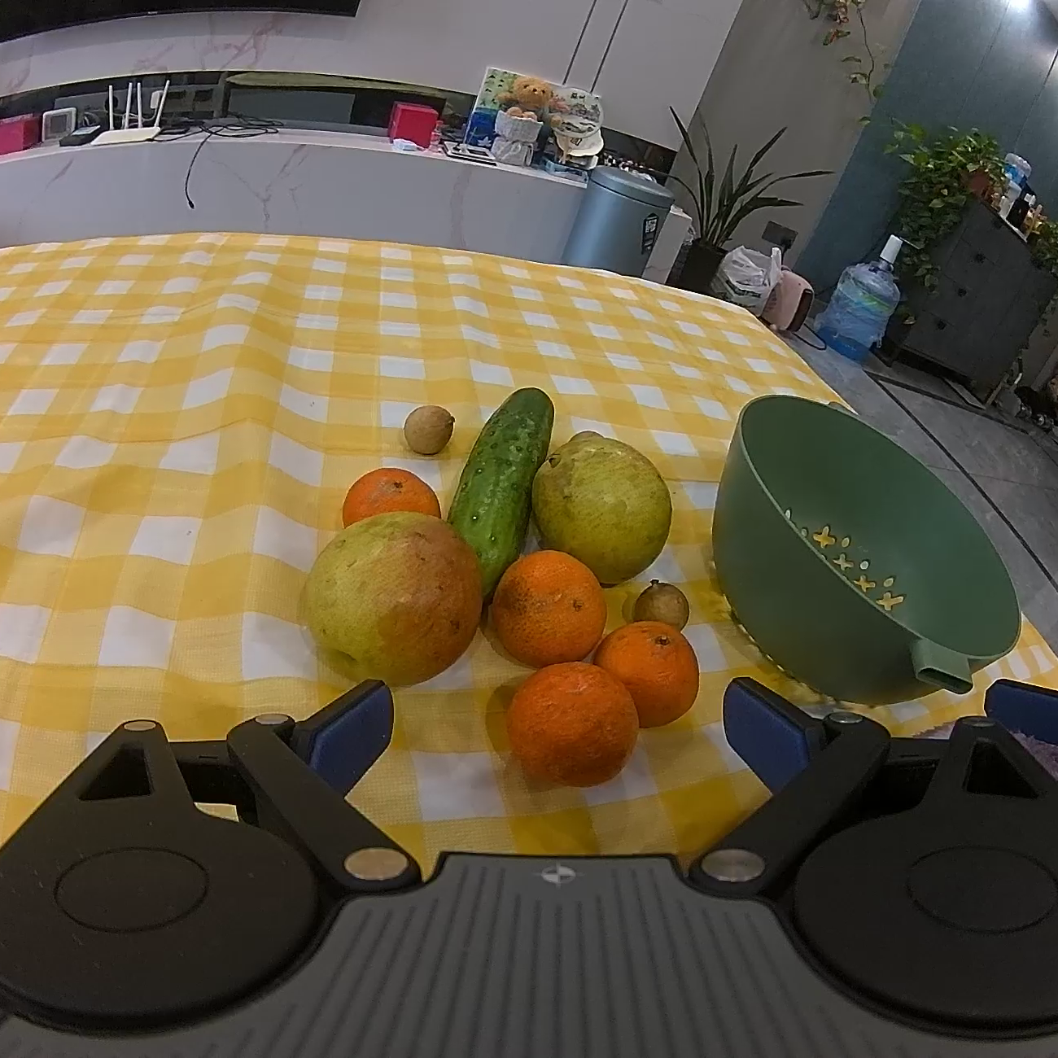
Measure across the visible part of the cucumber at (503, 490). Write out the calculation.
Real size ≈ 3.3 cm
Edges: (461, 477), (530, 499)
Size in pixels = sqrt((530 - 461)^2 + (499 - 477)^2) = 72 px
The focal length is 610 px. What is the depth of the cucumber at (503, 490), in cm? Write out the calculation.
Depth = focal length * real size / size in pixels = 610 * 3.3 / 72 = 28.0 cm
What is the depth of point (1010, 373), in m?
2.758
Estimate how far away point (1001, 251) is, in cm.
207.4
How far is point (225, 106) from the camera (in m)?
1.248
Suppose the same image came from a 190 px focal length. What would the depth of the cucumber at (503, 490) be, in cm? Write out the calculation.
Depth = focal length * real size / size in pixels = 190 * 3.3 / 72 = 8.7 cm
